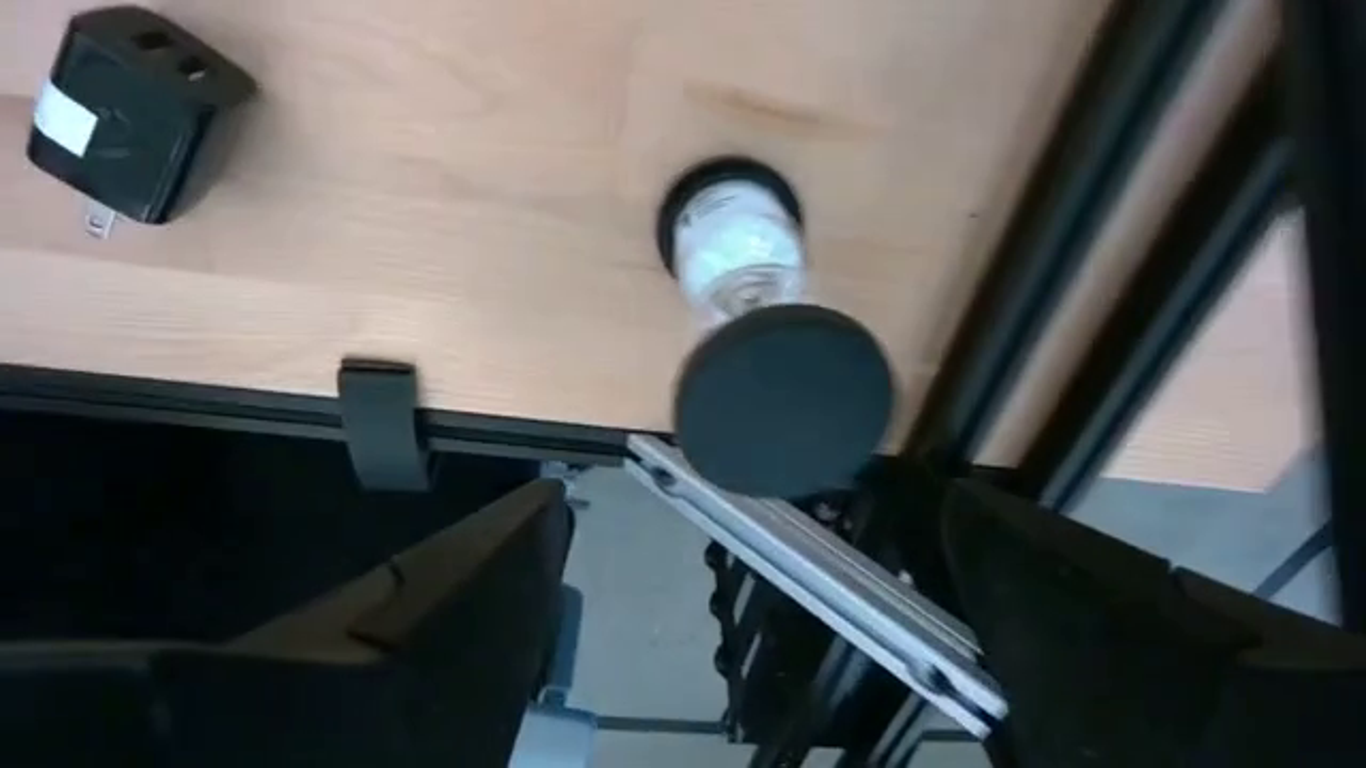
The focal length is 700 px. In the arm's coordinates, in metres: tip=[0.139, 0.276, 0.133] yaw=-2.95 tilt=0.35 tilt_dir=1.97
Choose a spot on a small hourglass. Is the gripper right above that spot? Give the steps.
Small hourglass: at (773, 385)
Where the gripper would land: (725, 346)
Offset right in the picture ≈ 0.009 m
Offset up in the picture ≈ -0.009 m
Picture right, in the arm's axes = (cos(yaw), sin(yaw)) = (cos(-2.95), sin(-2.95)) = (-0.982, -0.190)
Picture up, in the arm's axes = (-sin(yaw), cos(yaw)) = (0.190, -0.982)
Move = offset right · picture right + offset up · picture up = 0.009 · (-0.982, -0.190) + (-0.009) · (0.190, -0.982) = (-0.011, 0.007) m
Target = tip + move = (0.139, 0.276) + (-0.011, 0.007) = (0.128, 0.283) m
Distance to move = √((-0.011)² + 0.007²) = 0.013 m
Lined up (within 0.02 m)? 0.013 < 0.02, so yes
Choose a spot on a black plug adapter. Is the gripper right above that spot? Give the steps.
Black plug adapter: at (133, 116)
Where the gripper would land: (725, 346)
Offset right in the picture ≈ -0.140 m
Offset up in the picture ≈ 0.026 m
Picture right, in the arm's axes = (cos(yaw), sin(yaw)) = (cos(-2.95), sin(-2.95)) = (-0.982, -0.190)
Picture up, in the arm's axes = (-sin(yaw), cos(yaw)) = (0.190, -0.982)
Move = offset right · picture right + offset up · picture up = -0.140 · (-0.982, -0.190) + 0.026 · (0.190, -0.982) = (0.142, 0.001) m
Target = tip + move = (0.139, 0.276) + (0.142, 0.001) = (0.281, 0.277) m
Distance to move = √(0.142² + 0.001²) = 0.142 m
Lined up (within 0.02 m)? 0.142 ≥ 0.02, so no
